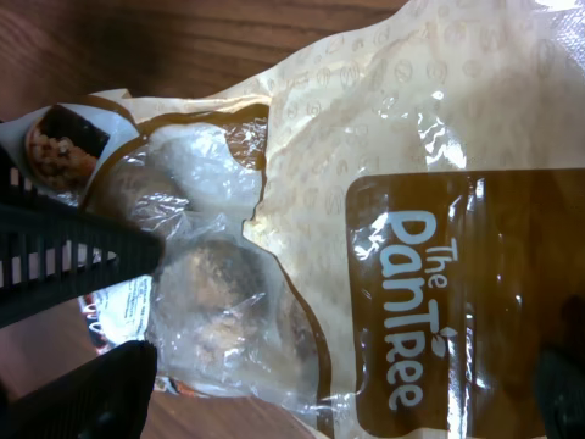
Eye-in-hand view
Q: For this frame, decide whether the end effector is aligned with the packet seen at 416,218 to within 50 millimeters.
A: yes
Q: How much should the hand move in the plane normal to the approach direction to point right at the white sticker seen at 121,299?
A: 96 millimeters left; 29 millimeters down
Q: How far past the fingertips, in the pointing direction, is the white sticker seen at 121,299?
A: 64 millimeters
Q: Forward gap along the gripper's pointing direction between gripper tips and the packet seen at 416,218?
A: 18 millimeters
